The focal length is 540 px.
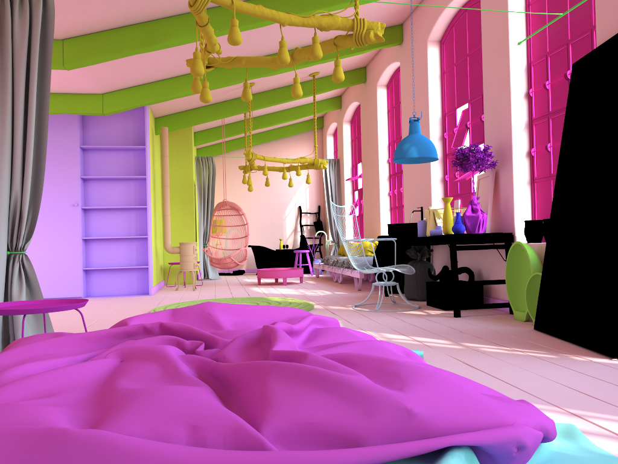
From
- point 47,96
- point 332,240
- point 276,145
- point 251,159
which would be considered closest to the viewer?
point 47,96

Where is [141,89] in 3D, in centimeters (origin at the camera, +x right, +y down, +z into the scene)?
(-238, -211, 762)

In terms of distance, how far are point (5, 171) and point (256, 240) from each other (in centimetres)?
1040

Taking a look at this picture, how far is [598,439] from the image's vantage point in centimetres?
202

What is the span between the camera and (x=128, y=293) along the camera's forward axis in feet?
28.0

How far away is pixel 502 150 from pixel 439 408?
4719 mm

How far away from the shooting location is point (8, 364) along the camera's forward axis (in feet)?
6.03

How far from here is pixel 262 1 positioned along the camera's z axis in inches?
233

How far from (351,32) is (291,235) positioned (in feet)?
23.0

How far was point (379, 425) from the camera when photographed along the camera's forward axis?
4.24 feet

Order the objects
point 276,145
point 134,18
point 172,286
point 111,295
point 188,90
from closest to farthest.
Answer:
point 134,18 < point 188,90 < point 111,295 < point 172,286 < point 276,145

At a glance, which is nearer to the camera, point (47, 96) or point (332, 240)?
point (47, 96)

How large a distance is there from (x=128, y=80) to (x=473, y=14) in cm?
458

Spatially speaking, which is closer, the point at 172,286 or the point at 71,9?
the point at 71,9

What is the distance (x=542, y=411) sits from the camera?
237 centimetres

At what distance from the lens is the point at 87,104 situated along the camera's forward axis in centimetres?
749

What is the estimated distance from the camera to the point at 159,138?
10.3 meters

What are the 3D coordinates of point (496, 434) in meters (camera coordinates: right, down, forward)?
(0.48, 0.50, 1.37)

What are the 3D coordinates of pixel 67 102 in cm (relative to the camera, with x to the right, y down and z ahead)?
(-336, -189, 744)

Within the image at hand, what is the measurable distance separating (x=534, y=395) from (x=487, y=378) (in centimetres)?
35

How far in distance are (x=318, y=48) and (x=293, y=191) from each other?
10.3 meters

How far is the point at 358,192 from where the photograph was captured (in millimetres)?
11859

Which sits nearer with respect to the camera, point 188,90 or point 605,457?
point 605,457
